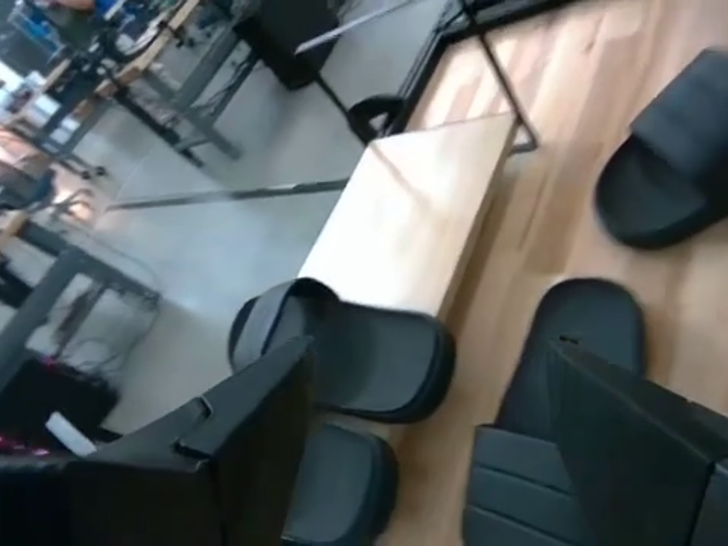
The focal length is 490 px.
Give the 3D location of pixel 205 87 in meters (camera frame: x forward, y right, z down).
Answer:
(3.602, -1.135, -1.337)

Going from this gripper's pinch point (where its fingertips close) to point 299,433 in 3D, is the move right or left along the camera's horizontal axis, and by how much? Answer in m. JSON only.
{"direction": "left", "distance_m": 0.028}

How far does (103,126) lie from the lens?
483.0 centimetres

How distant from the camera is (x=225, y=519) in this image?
61 mm

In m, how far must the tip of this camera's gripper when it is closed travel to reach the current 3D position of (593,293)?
0.257

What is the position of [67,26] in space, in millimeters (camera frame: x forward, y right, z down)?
(3268, -1909, -1591)

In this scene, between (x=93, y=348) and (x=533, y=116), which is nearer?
(x=533, y=116)

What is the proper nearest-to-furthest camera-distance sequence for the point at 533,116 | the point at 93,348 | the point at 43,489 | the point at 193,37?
1. the point at 43,489
2. the point at 533,116
3. the point at 93,348
4. the point at 193,37

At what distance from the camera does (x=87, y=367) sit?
283.6cm

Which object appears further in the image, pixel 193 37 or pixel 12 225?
pixel 193 37

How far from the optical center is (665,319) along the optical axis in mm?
317

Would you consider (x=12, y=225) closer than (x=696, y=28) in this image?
No

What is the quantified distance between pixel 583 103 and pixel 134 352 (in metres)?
2.949

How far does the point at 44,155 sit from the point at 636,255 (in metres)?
5.094

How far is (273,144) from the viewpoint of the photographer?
3374 millimetres

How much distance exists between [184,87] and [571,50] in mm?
3482

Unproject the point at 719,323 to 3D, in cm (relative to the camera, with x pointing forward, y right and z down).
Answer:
(29.5, 22.5, 3.2)

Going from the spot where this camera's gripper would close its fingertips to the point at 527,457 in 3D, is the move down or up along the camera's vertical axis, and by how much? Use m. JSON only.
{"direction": "down", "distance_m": 0.083}

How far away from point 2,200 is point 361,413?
3.446 meters

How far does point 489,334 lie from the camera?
0.400 meters

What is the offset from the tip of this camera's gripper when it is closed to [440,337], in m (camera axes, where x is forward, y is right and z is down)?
(0.219, 0.035, 0.023)

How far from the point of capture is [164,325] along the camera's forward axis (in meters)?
2.877

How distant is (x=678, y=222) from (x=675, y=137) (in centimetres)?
5.8

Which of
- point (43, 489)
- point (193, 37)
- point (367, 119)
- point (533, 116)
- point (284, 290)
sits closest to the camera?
point (43, 489)

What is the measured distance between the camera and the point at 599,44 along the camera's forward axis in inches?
20.01

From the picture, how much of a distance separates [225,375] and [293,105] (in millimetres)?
2118

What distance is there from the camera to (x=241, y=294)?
252.4cm
